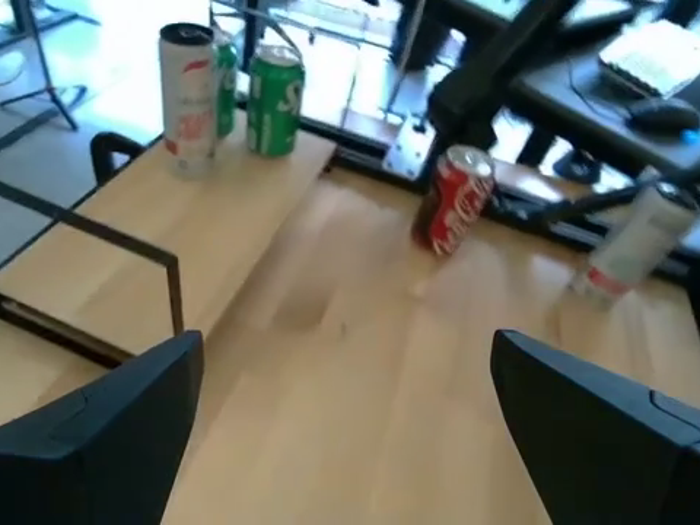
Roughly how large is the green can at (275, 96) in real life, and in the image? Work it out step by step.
Actual span ≈ 12.6 cm
Opposite edges: (271, 155), (280, 45)
Span in pixels = √((280 - 271)² + (155 - 45)²) = 110 px
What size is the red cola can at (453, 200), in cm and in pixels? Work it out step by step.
Actual span ≈ 12.6 cm
Opposite edges: (433, 249), (476, 147)
Span in pixels = √((476 - 433)² + (249 - 147)²) = 111 px
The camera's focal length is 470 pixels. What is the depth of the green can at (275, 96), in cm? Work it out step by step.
Distance from the camera = focal length × actual span / span in pixels = 470 × 12.6 / 110 = 53.8 cm
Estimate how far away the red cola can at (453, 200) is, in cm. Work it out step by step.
Distance from the camera = focal length × actual span / span in pixels = 470 × 12.6 / 111 = 53.4 cm
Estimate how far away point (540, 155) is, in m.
0.831
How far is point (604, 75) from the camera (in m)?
0.891
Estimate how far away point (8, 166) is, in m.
1.878
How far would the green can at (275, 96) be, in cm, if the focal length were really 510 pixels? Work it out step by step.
Distance from the camera = focal length × actual span / span in pixels = 510 × 12.6 / 110 = 58.4 cm
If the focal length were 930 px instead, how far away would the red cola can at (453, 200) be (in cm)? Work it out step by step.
Distance from the camera = focal length × actual span / span in pixels = 930 × 12.6 / 111 = 105.6 cm
